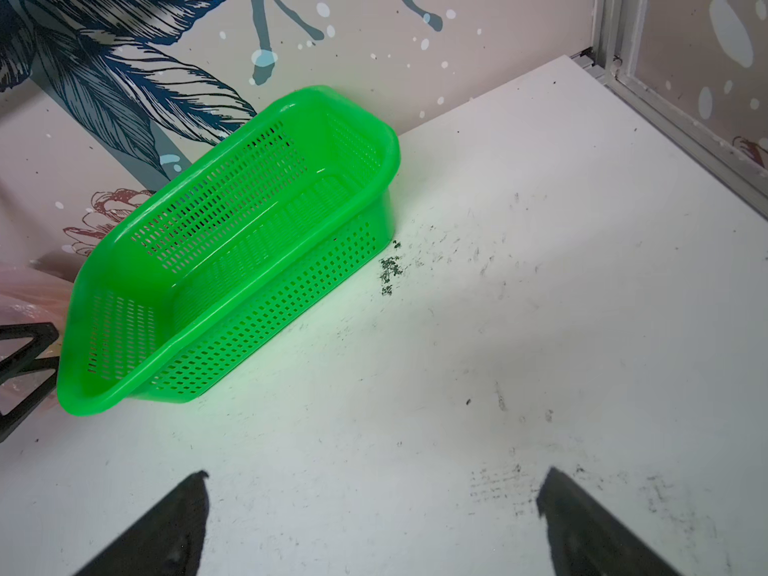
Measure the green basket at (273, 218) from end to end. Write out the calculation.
Real span ≈ 36.9 cm
Edge pixels: (58, 390), (388, 126)
Apparent span = √((388 − 58)² + (390 − 126)²) = 423 px
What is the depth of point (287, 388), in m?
0.329
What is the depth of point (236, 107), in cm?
44.9
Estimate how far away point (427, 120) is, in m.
0.489
